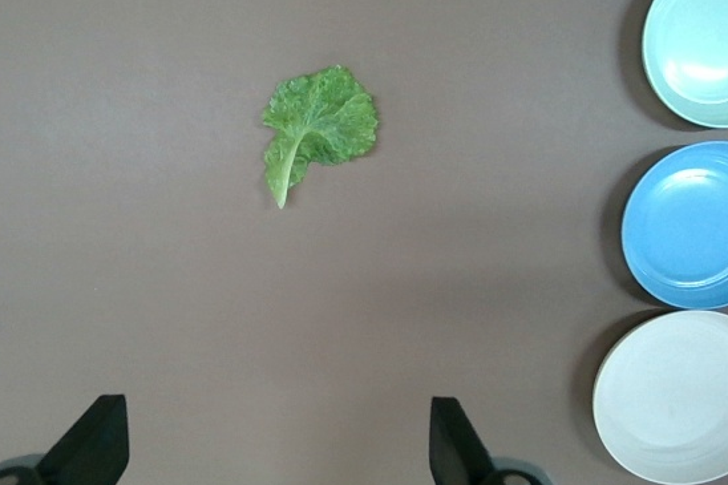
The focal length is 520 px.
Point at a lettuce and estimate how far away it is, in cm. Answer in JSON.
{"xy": [323, 116], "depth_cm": 59.3}
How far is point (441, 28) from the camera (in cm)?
59.1
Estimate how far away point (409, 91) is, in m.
0.602
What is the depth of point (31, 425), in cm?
66.5
